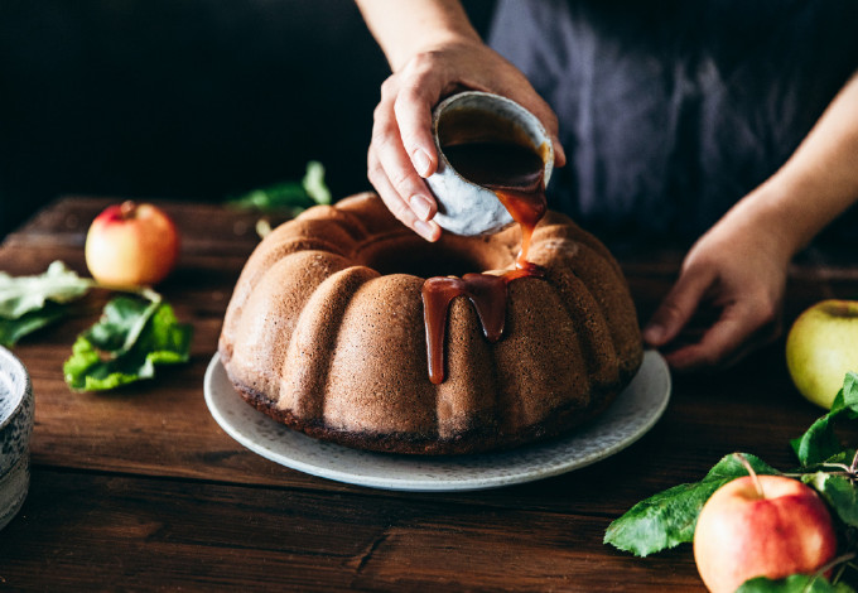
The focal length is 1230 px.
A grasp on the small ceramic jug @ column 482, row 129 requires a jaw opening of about 2.6 inches.
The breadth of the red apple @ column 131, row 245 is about 2.8 inches.
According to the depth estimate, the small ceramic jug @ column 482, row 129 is 28.0 inches from the camera.
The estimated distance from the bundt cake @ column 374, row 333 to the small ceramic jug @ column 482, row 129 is 5.5 inches.
